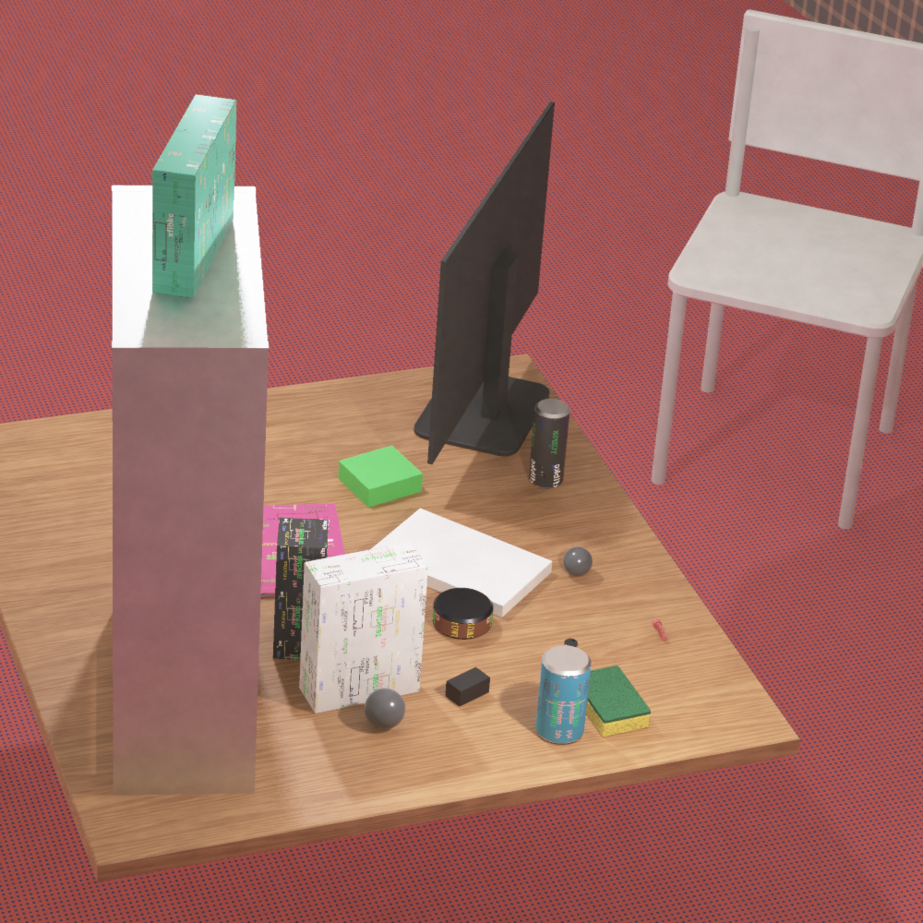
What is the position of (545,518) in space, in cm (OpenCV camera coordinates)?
(12.6, 8.5, 446.1)

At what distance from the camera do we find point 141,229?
12.259 feet

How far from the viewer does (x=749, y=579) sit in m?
5.634

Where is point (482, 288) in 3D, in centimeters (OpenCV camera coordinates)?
(3.1, -26.1, 449.4)

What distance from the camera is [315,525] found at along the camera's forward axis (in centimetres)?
406.9

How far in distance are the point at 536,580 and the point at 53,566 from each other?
69.5 centimetres

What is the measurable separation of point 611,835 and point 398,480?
862mm

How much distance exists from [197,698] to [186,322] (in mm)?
522

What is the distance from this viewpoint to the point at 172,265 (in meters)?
3.580

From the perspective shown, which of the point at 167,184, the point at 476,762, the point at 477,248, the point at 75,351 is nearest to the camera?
the point at 167,184

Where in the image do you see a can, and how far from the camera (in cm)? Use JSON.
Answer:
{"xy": [563, 694], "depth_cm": 395.6}

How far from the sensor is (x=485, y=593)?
4.251 meters

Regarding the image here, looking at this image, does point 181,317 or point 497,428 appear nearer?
point 181,317

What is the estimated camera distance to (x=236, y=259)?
3687 millimetres

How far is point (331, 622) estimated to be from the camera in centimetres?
395.4

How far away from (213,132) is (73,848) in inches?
65.48

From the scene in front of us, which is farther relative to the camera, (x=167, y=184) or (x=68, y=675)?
(x=68, y=675)

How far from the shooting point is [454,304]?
434.7cm
